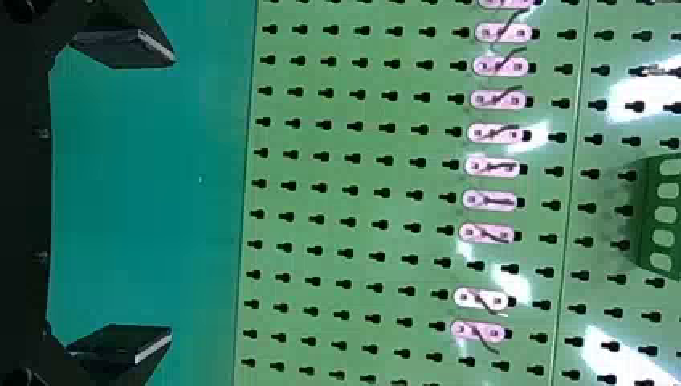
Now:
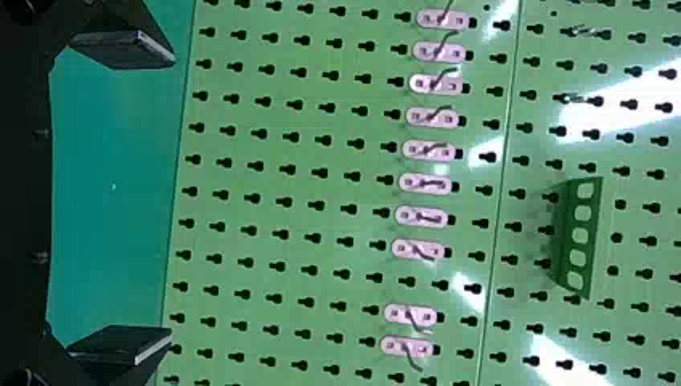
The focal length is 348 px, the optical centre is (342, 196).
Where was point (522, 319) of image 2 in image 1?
[599, 303]
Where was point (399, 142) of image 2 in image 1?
[463, 126]
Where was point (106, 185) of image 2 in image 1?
[195, 178]
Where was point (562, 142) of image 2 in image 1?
[640, 118]
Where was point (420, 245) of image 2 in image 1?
[488, 229]
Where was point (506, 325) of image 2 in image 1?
[582, 309]
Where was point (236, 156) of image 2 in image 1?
[303, 148]
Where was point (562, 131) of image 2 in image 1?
[640, 106]
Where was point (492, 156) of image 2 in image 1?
[562, 137]
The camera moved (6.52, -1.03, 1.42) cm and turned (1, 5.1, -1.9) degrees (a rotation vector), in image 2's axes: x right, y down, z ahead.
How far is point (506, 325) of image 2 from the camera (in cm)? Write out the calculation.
In image 1: (582, 309)
Lens distortion: small
Corrected for the turn = (582, 309) rotated by (-1, -5.1, 1.9) degrees = (536, 316)
Parallax in x = 536 − 506 = 30 px
Pixels from centre = 536 − 342 = 194 px
Depth = (focal length × move right − pixels from centre × move ahead) / parallax = (348 × 6.52 − 194 × 1.42) / 30 = (2268.96 − 275.48) / 30 = 1993.48 / 30 = 66.4 cm
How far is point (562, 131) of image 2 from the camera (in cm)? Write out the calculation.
In image 1: (640, 106)
Lens distortion: small
Corrected for the turn = (640, 106) rotated by (-1, -5.1, 1.9) degrees = (591, 127)
Parallax in x = 591 − 562 = 29 px
Pixels from centre = 591 − 342 = 249 px
Depth = (focal length × move right − pixels from centre × move ahead) / parallax = (348 × 6.52 − 249 × 1.42) / 29 = (2268.96 − 353.58) / 29 = 1915.38 / 29 = 66.0 cm
